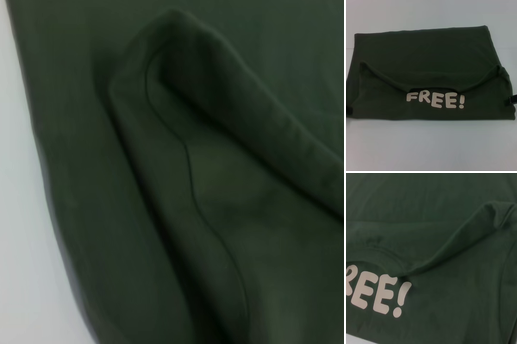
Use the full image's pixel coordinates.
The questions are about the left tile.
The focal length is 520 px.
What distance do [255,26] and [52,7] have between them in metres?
0.157

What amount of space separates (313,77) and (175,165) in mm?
168

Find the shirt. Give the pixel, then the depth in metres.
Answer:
(264, 181), 0.292 metres

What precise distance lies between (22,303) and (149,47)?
0.157m

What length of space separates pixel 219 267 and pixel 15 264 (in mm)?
92

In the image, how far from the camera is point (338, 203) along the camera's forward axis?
0.312 metres

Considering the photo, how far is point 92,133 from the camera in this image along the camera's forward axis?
248mm

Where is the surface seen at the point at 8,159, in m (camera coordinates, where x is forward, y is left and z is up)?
(0.219, 0.069, 0.005)

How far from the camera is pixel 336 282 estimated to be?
0.281 m

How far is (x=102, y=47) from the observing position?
280 mm

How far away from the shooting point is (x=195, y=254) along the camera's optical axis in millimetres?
238

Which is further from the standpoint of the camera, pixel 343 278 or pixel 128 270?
pixel 343 278

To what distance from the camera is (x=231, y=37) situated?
352 millimetres

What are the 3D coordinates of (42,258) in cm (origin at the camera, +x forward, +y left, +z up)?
(20.4, 5.1, -3.4)

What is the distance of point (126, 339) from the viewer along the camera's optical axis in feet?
0.673

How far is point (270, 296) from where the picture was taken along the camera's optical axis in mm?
247

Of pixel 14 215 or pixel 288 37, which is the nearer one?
pixel 14 215

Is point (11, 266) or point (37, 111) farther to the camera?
point (37, 111)
